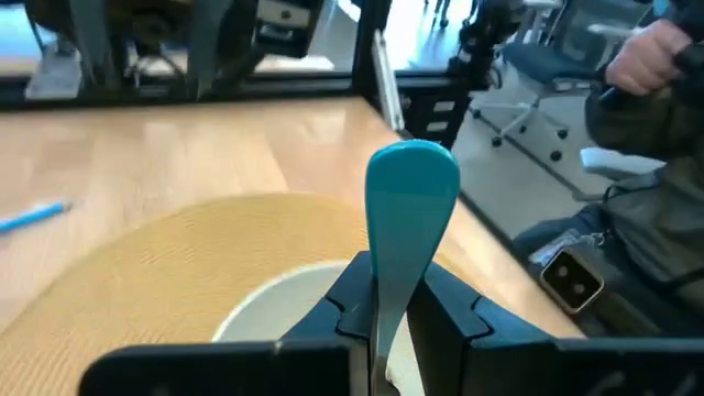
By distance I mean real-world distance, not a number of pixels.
The segment joining the spot at pixel <363, 34> and the spot at pixel <550, 118> has a length of 221.9 cm.
From the camera's viewpoint, the farther of the spot at pixel <363, 34> and the spot at pixel <520, 50> is the spot at pixel <520, 50>.
The straight-line distance between the spot at pixel <520, 50> and the spot at pixel <570, 312> is 226.2 cm.
Judging by eye, the spot at pixel <446, 338> is 6.7 cm from the camera.
Seen from the camera, the spot at pixel <550, 118> lies at a depth of 232.6 cm.
